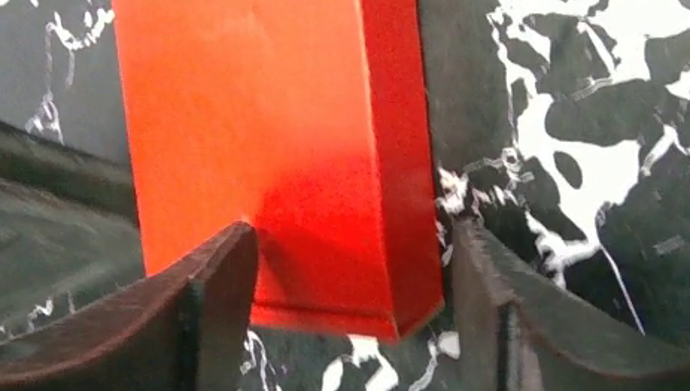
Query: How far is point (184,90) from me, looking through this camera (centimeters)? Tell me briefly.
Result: About 16.3 cm from the camera.
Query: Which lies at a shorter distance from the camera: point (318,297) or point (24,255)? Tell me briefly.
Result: Closer: point (318,297)
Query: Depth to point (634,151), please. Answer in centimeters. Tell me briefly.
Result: Roughly 13.0 cm.
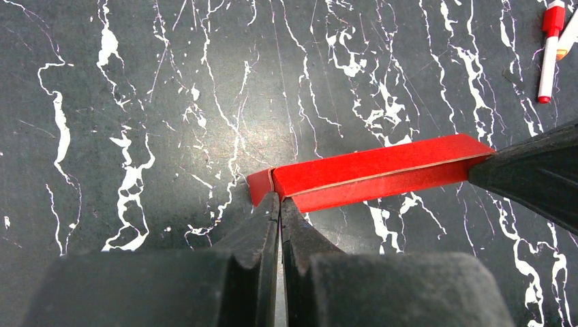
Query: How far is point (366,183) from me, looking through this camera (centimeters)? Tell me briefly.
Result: About 15.8 cm from the camera.
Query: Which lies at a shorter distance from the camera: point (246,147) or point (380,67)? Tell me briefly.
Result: Closer: point (246,147)
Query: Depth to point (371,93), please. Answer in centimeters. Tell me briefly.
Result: Roughly 25.7 cm.
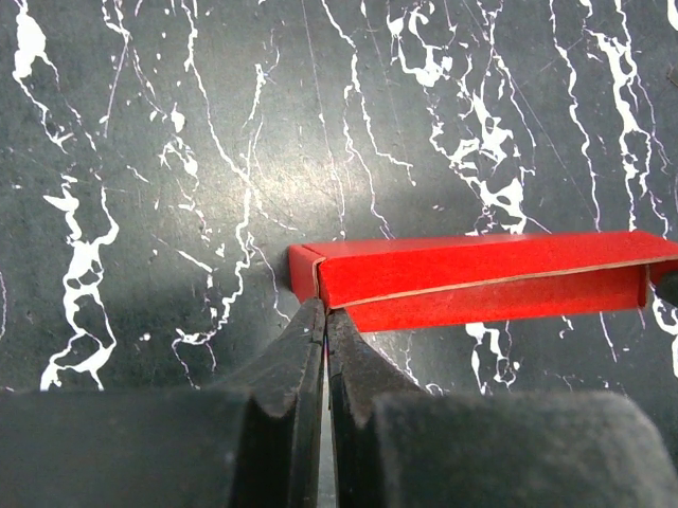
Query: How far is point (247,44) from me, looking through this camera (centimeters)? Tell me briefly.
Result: About 22.1 cm from the camera.
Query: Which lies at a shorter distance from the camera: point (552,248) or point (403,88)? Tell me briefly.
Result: Closer: point (552,248)
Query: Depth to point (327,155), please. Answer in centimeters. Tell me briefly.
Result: Roughly 23.2 cm.
